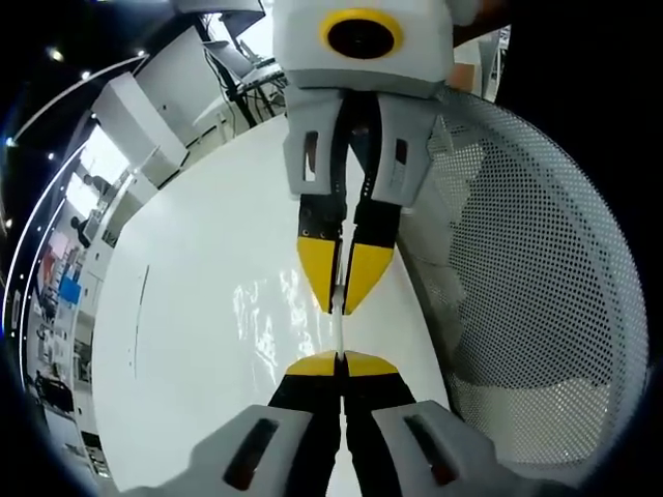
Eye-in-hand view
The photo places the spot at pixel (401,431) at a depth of 4.6 cm.
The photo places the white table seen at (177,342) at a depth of 28.2 cm.
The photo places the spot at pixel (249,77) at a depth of 55.3 cm.
